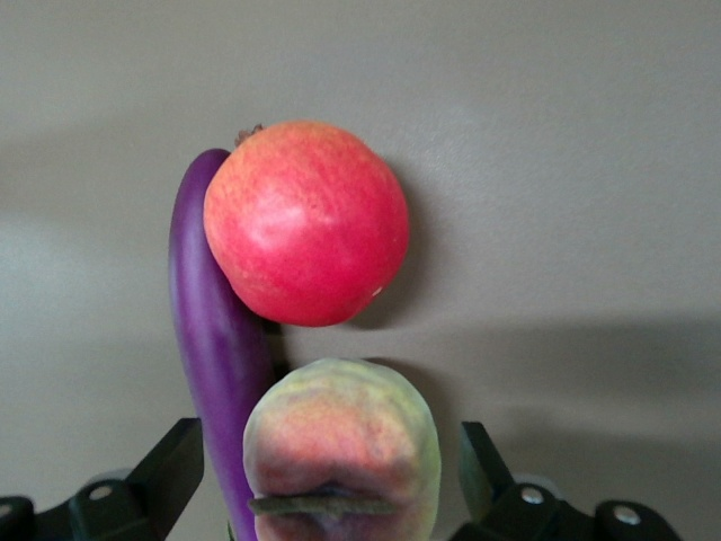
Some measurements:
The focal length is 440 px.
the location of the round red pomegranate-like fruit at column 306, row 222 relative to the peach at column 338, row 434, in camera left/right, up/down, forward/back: 1 centimeter to the left, 7 centimeters up and 1 centimeter back
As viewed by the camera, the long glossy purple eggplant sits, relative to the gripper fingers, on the left.
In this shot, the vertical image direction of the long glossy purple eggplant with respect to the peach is up.
